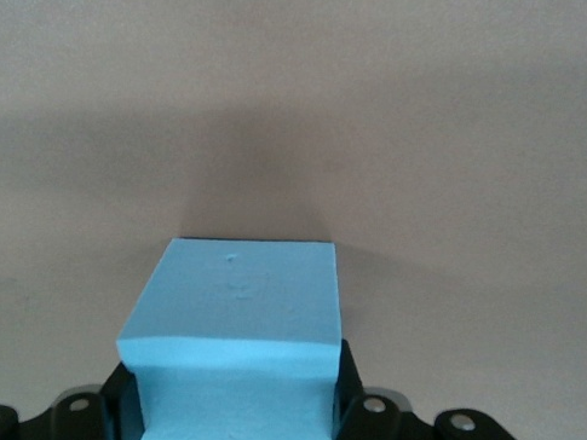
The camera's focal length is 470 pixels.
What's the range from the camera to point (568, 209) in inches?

6.5in

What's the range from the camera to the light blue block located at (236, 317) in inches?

5.2in

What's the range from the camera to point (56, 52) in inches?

6.0in

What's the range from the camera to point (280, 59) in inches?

5.9in

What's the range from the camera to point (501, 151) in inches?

6.2in

